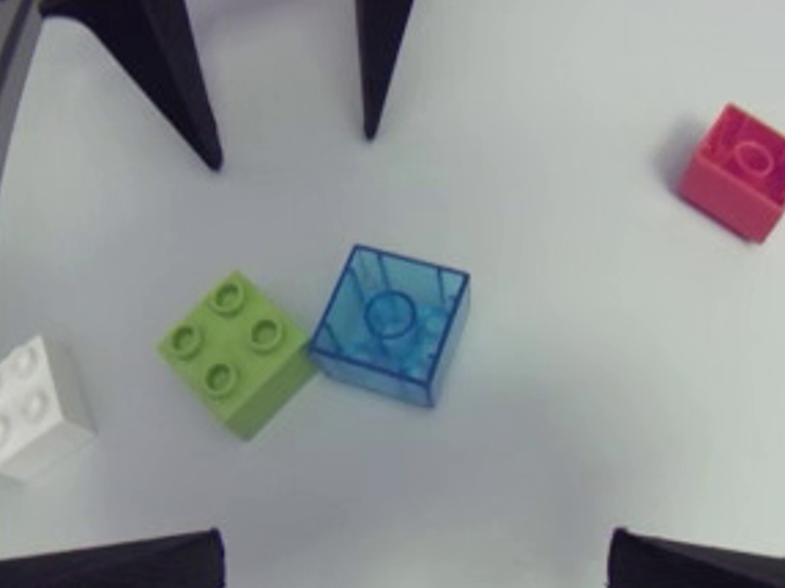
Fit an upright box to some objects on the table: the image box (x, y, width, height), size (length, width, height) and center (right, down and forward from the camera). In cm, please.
1. blue transparent toy block: [309, 246, 161, 161]; [3.4, 3.3, 2.5]; [0.0, 1.0, 16.1] cm
2. lime green toy block: [159, 273, 156, 167]; [3.5, 3.1, 2.2]; [-4.0, 1.7, 16.4] cm

